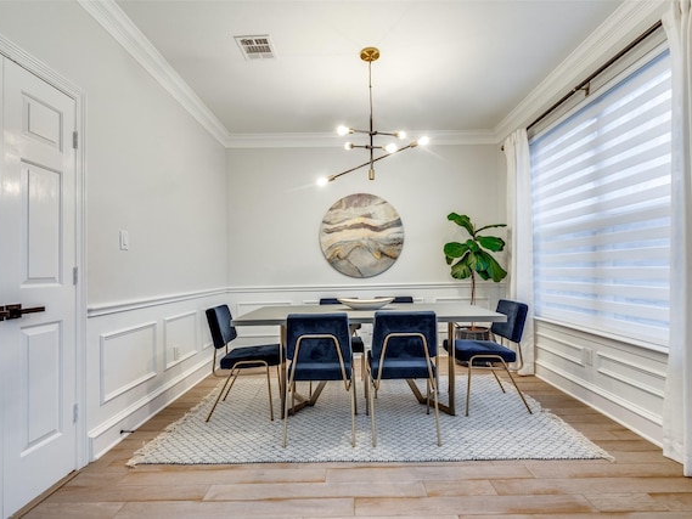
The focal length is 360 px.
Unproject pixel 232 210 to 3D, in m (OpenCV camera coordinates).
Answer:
(-1.41, -0.61, 4.48)

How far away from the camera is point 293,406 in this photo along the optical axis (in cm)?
267

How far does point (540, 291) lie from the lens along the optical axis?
11.6ft

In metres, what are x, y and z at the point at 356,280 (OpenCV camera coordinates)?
(0.14, 0.26, 4.42)

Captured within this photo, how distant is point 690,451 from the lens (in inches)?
70.3

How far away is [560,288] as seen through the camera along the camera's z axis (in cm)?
319

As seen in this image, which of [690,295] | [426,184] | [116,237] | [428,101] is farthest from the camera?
[426,184]

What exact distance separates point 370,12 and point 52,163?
2.05 meters

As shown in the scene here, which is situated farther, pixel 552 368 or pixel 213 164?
pixel 213 164

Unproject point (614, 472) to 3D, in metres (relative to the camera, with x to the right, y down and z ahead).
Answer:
(1.43, 1.13, 1.87)

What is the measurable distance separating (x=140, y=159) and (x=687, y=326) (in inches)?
138

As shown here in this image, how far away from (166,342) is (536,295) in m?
3.47

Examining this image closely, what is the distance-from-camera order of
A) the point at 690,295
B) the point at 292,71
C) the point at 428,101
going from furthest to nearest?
the point at 428,101 > the point at 292,71 > the point at 690,295

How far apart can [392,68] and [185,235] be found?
2345mm

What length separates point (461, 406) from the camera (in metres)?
2.77

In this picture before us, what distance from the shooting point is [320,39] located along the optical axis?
258cm

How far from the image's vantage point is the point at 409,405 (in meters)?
2.82

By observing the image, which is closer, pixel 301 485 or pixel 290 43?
pixel 301 485

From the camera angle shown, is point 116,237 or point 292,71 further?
point 292,71

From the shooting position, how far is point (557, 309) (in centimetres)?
325

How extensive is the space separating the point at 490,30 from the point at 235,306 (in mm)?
3785

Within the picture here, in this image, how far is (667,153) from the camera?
2128 mm

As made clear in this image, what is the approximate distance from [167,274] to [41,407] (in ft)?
4.39
